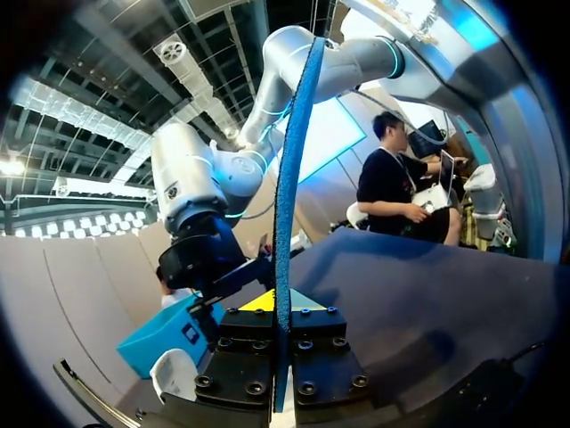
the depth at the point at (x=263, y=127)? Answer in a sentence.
I'd say 1.7 feet.
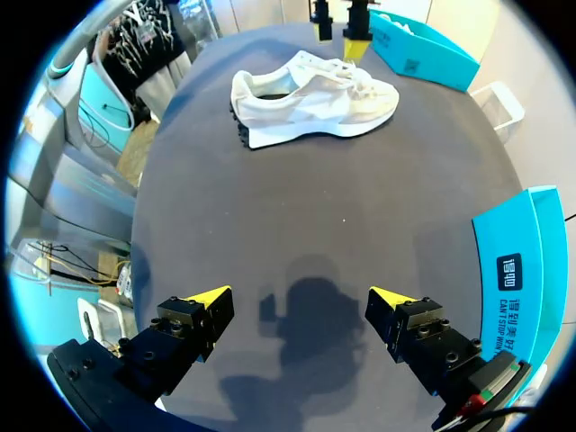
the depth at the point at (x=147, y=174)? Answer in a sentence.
I'd say 1.0 feet.
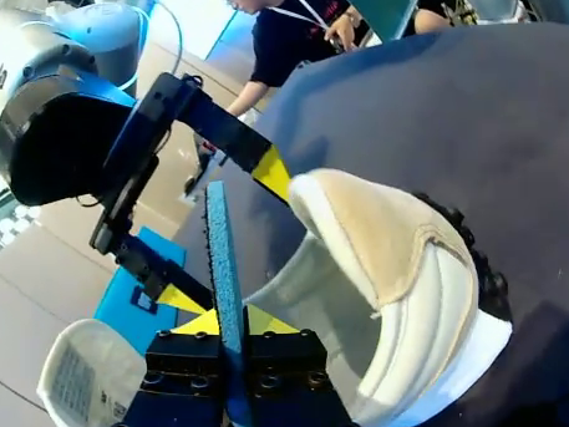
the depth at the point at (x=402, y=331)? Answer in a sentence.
I'd say 0.2 feet.
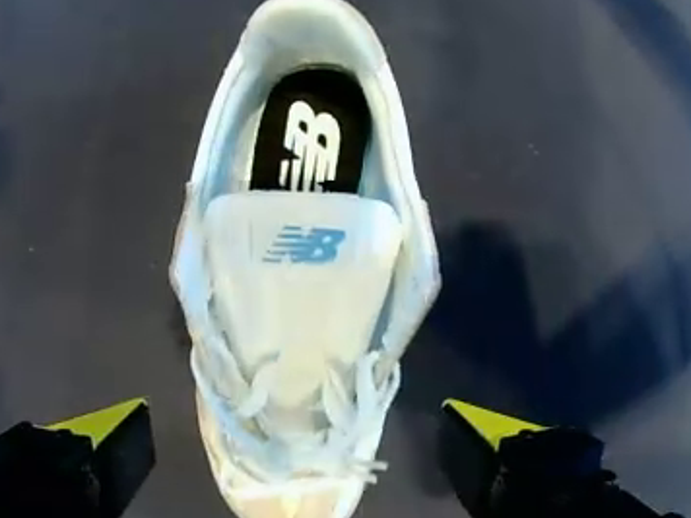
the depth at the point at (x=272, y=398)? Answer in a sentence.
I'd say 0.5 feet.
